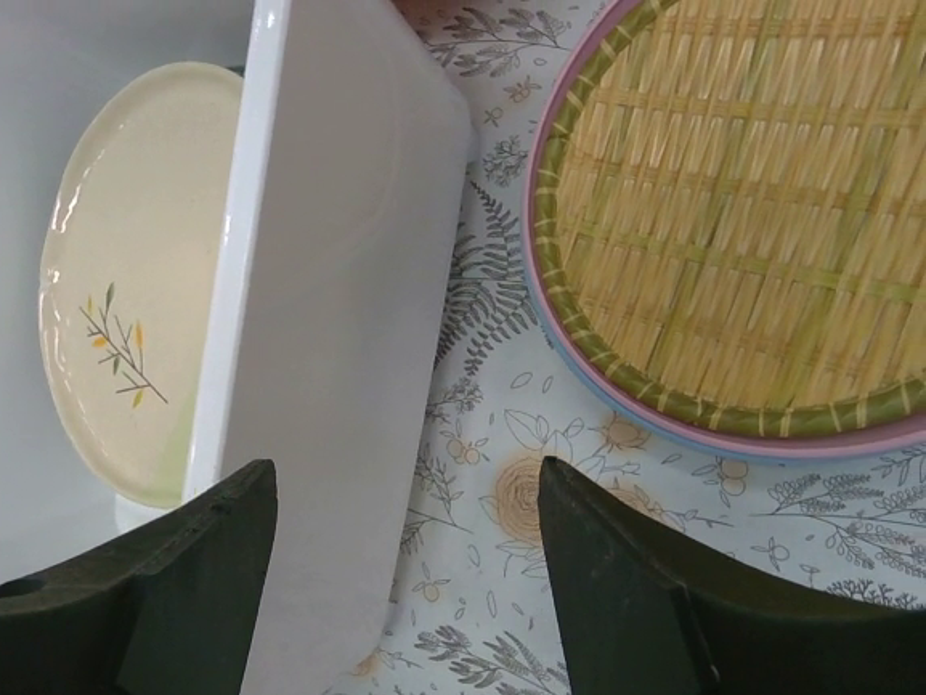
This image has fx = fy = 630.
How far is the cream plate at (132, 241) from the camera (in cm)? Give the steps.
Real size ≈ 20.6 cm
Opposite edges: (97, 473), (159, 67)
Apparent size = √((159 − 97)² + (473 − 67)²) = 411 px
Depth = focal length × real size ÷ apparent size = 630 × 20.6 ÷ 411 = 31.6 cm
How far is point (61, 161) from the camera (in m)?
0.369
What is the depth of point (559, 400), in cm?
29.6
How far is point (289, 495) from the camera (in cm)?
21.5
